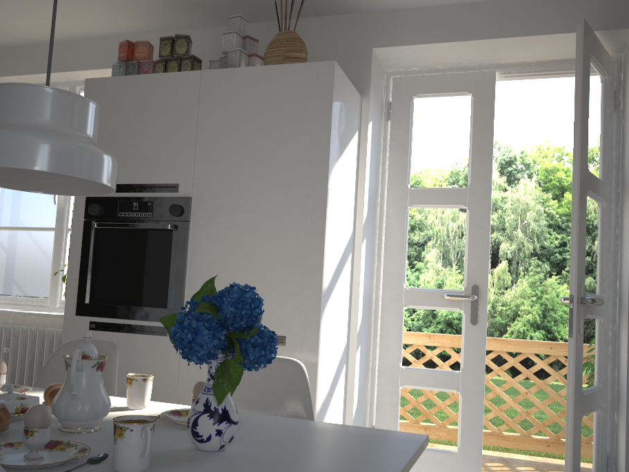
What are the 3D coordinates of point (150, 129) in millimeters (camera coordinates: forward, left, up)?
(3095, 821, 534)

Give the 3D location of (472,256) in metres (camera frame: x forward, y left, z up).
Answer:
(3.32, -0.86, -0.11)

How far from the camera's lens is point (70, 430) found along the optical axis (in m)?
1.38

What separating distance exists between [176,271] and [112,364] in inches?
32.0

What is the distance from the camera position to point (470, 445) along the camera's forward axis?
3201 mm

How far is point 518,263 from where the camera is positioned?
11.7 meters

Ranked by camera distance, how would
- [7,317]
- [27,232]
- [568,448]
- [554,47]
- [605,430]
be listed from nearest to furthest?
[568,448], [605,430], [554,47], [7,317], [27,232]

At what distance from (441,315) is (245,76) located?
964 cm

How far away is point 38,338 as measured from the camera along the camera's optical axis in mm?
3603

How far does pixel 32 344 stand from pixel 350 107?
2.32 m

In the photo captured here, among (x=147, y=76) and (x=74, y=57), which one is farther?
(x=74, y=57)

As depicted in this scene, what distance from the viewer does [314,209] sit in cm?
276

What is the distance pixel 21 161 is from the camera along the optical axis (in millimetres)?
1388

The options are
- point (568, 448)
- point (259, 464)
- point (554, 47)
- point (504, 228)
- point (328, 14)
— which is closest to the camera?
point (259, 464)

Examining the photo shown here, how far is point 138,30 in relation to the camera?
377cm

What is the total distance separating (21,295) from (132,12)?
6.53ft

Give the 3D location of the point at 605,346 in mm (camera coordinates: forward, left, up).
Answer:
(2981, -1434, -542)

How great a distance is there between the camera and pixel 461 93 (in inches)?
136

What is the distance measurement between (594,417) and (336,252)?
1.49m

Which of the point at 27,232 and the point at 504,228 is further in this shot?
the point at 504,228

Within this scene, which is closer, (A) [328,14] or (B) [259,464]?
(B) [259,464]

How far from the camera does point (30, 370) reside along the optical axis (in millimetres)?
3613

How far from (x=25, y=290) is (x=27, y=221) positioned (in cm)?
47
